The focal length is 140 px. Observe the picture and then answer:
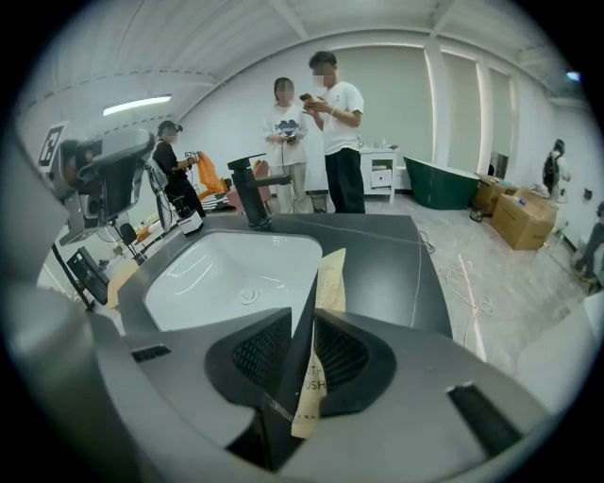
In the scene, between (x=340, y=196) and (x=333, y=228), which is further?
(x=340, y=196)

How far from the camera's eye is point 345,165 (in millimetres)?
1106

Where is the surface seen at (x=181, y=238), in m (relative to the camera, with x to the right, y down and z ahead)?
(-0.481, 0.002, 0.463)

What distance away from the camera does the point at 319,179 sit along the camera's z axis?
104.43 inches

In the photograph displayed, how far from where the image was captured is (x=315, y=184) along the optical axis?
272.7cm

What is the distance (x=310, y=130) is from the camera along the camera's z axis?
2.167m

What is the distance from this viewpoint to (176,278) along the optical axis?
32.6 centimetres

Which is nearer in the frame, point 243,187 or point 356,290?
point 356,290

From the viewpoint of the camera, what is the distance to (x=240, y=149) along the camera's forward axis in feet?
8.828

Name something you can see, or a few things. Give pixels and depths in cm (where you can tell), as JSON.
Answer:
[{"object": "black faucet", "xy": [253, 193], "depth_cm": 35.9}, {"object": "packet", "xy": [331, 285]}, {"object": "basin", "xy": [227, 274]}, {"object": "counter", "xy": [387, 256], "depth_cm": 22.0}]

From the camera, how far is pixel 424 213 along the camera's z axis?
63.41 inches

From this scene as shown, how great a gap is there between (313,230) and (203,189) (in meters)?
4.598

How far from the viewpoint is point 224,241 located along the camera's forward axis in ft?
1.337

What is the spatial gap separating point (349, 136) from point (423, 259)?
1190mm

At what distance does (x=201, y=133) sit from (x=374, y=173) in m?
4.022

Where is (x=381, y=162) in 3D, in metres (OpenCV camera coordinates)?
(1.289, -1.237, 2.015)

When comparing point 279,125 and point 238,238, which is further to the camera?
point 279,125

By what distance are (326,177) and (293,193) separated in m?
1.167
